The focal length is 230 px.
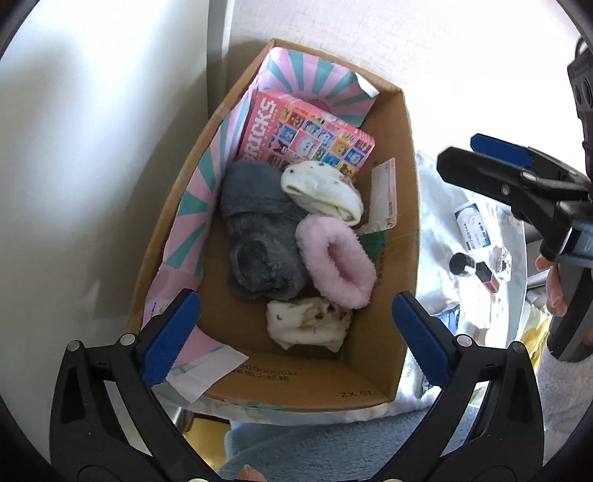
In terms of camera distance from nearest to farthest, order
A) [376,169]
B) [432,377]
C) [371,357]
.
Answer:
[432,377] < [371,357] < [376,169]

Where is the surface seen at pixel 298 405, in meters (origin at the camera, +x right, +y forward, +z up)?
(0.003, 0.119, -0.105)

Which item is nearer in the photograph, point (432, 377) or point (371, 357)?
point (432, 377)

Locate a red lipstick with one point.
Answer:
[489, 278]

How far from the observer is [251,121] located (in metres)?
0.193

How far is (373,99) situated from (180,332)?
300 mm

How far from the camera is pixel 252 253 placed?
181 mm

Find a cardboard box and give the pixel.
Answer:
(401,156)

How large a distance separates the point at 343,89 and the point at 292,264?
0.732ft

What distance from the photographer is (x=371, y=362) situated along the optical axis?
0.162 metres

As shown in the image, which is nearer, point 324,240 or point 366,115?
point 324,240

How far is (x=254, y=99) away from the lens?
17.9cm

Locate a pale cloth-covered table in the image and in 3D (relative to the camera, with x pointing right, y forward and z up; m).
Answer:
[437,231], at (0.217, 0.299, 0.015)

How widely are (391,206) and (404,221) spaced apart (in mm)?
24

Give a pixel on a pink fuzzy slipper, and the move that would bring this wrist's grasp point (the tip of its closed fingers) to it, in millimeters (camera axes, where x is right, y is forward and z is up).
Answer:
(335, 259), offset (34, 56, 20)

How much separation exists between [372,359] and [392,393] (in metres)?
0.036

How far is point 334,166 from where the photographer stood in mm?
202

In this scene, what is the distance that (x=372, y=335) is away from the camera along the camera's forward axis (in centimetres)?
17.1

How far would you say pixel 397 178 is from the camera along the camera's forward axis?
0.194 meters

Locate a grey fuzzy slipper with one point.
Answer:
(256, 237)

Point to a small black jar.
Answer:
(461,264)

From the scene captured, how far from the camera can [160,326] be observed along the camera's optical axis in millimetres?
73

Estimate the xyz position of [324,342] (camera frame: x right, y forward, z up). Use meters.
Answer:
(0.027, 0.194, -0.092)
